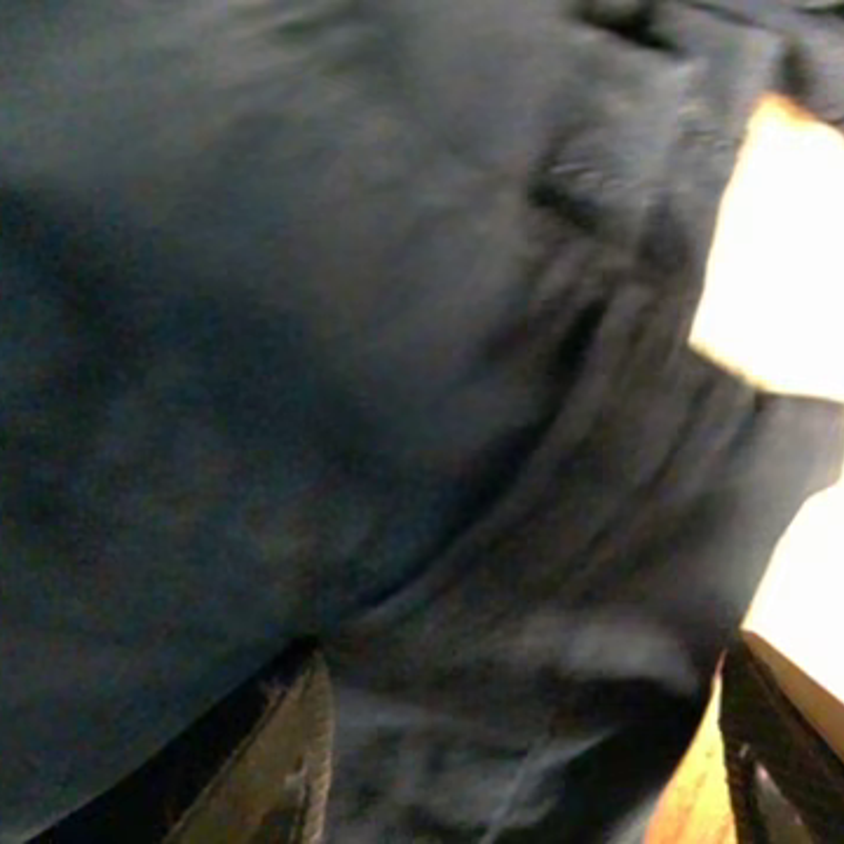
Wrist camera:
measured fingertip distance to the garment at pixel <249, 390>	5.2 centimetres.
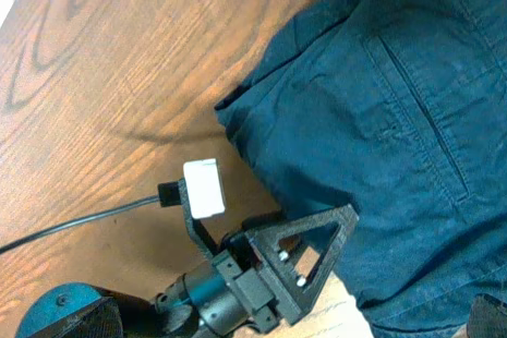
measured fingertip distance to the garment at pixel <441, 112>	23.9 centimetres.
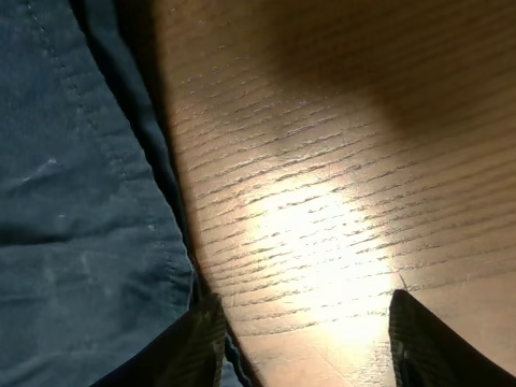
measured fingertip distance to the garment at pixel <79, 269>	12.7 centimetres.
